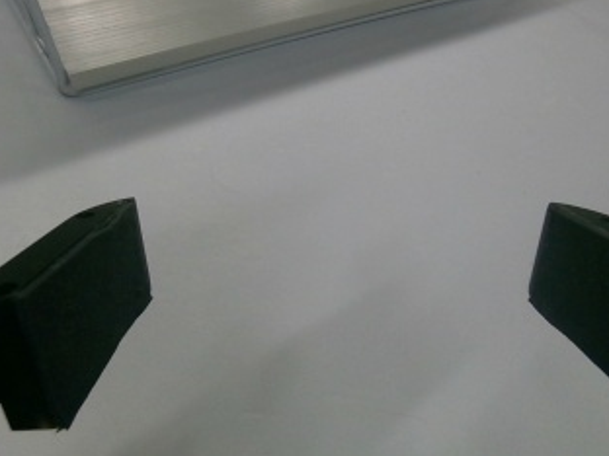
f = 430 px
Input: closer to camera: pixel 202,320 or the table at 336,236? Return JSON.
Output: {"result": "pixel 202,320"}
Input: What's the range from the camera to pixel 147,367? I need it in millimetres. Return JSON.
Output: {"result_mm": 144}
